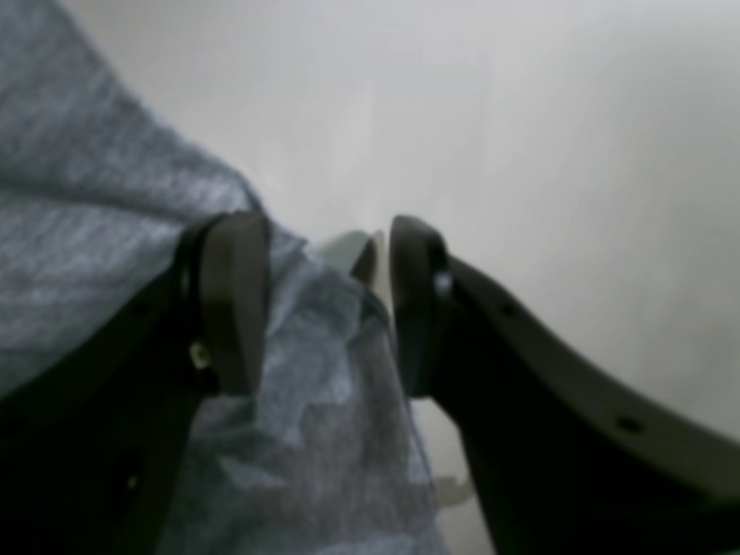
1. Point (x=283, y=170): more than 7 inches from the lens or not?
No.
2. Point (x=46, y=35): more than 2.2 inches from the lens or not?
Yes.
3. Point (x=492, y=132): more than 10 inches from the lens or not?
No.
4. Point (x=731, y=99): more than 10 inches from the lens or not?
No.
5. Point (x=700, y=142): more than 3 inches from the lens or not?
Yes.
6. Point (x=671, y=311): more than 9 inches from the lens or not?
No.
